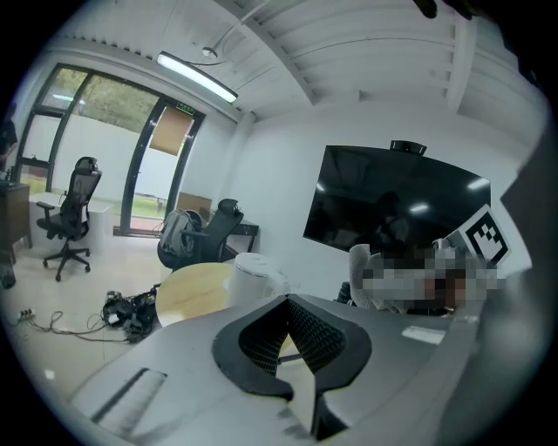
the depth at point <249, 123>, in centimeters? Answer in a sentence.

Point <249, 123> sits 216.9 centimeters from the camera.

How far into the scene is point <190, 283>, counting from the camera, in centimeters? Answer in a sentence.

Seen from the camera, point <190, 283> lies at a depth of 47.6 centimeters.

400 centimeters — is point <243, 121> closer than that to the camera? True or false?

True.

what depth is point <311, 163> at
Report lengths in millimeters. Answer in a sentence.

Point <311, 163> sits 1404 millimeters from the camera.

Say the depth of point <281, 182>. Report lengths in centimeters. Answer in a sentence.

Measured from the camera, point <281, 182> is 163.5 centimeters away.

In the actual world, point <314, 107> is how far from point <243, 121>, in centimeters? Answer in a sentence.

From point <314, 107> to point <243, 121> it is 140.4 centimeters.

